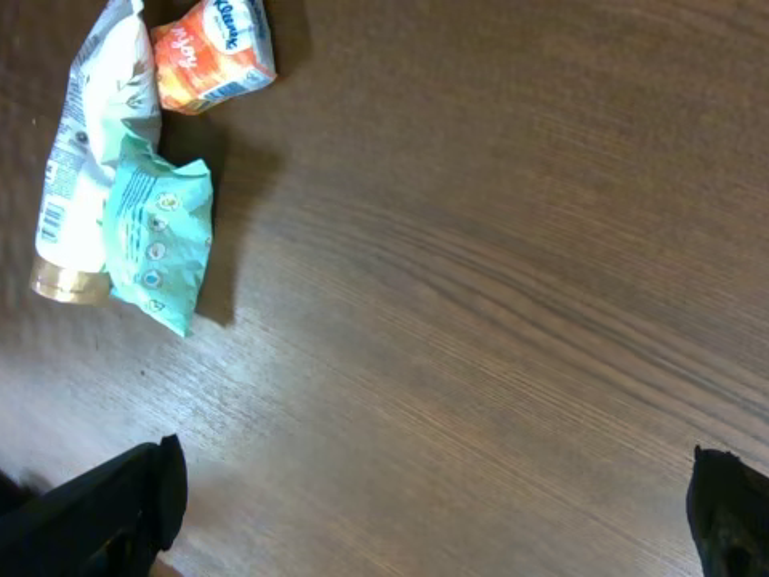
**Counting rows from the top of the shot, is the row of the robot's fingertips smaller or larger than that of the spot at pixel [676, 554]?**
Smaller

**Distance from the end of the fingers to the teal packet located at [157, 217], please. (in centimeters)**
~27.9 centimeters

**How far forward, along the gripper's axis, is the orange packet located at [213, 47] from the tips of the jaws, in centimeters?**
~25.5 centimeters

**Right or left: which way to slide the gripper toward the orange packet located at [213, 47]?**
Left

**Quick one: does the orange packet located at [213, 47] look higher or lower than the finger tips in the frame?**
Higher

